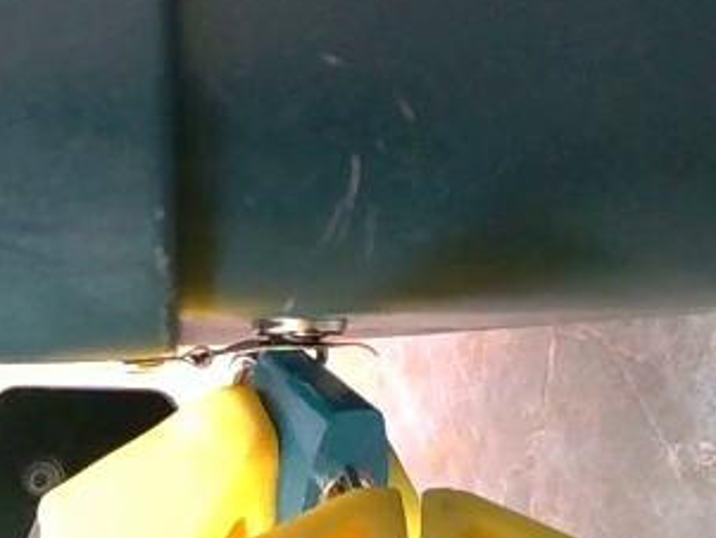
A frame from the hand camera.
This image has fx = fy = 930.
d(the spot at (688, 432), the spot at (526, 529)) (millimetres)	104
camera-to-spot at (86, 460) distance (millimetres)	206
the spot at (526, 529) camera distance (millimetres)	82
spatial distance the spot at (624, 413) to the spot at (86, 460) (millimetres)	115
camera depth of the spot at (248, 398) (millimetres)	127
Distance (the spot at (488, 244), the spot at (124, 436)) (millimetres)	168
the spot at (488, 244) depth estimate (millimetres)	61
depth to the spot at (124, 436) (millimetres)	214
